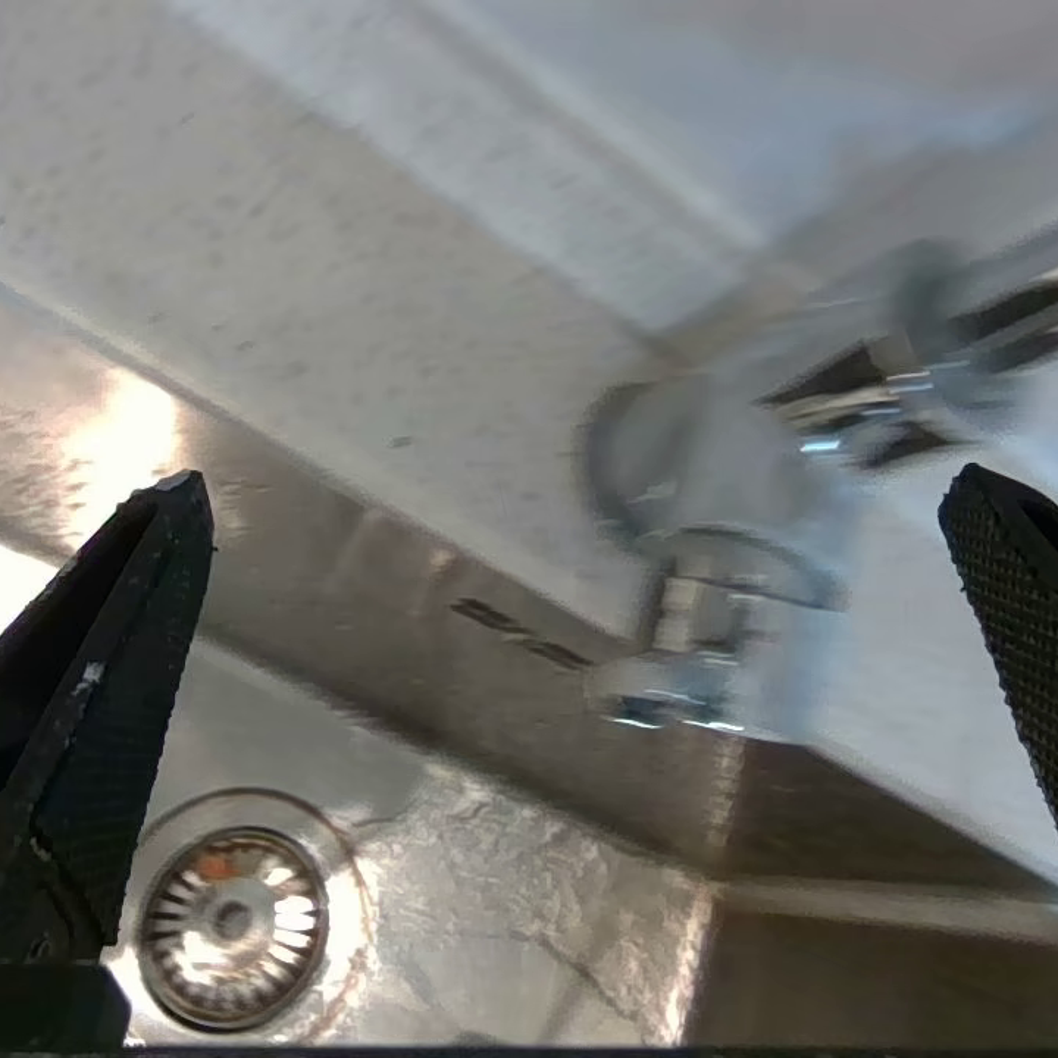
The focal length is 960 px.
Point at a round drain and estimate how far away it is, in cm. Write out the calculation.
Pixel: (235, 920)
Edge pixels: (171, 865), (297, 992)
Size in pixels = √((297 − 171)² + (992 − 865)²) = 179 px
True size ≈ 8.1 cm
Depth = focal length × true size / size in pixels = 960 × 8.1 / 179 = 43.4 cm
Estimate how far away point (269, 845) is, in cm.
43.1
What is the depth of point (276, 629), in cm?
38.6
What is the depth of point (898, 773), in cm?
31.7
